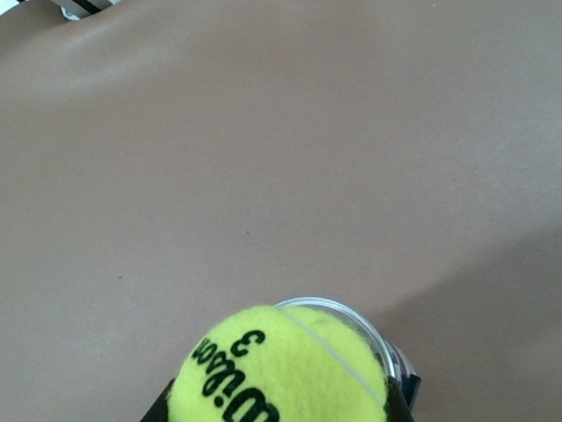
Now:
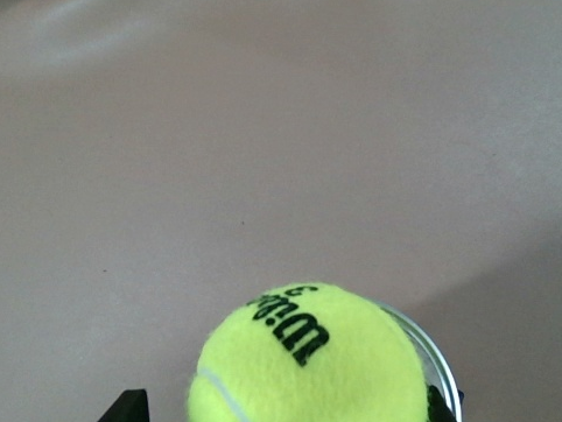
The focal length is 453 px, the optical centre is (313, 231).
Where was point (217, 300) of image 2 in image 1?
[224, 303]
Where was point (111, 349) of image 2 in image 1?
[126, 349]
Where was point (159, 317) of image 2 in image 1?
[170, 320]
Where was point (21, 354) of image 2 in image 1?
[42, 356]
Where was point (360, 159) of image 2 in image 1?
[354, 173]
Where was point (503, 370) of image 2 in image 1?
[485, 364]
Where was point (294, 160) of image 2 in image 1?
[294, 174]
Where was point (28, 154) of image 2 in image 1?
[49, 170]
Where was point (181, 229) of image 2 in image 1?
[191, 238]
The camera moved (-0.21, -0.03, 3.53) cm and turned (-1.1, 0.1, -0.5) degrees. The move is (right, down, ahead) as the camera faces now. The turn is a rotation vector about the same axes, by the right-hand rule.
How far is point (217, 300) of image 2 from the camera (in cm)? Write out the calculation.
In image 1: (224, 303)
Lens distortion: small
Without the rotation = (224, 303) rotated by (1.1, -0.1, 0.5) degrees = (223, 293)
Shift in y = 293 - 300 = -7 px, too small to triangulate
Estimated depth ≈ 38.0 cm
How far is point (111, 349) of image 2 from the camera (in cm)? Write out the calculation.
In image 1: (126, 349)
Lens distortion: small
Without the rotation = (126, 349) rotated by (1.1, -0.1, 0.5) degrees = (125, 338)
Shift in x = 125 - 111 = 14 px
Pixels from centre = 125 - 313 = -188 px
Depth = (focal length × move right - pixels from centre × move ahead) / shift = (453 × (-0.21) - (-188) × 3.53) / 14 = (-95.13 - (-663.64)) / 14 = 568.51 / 14 = 40.6 cm
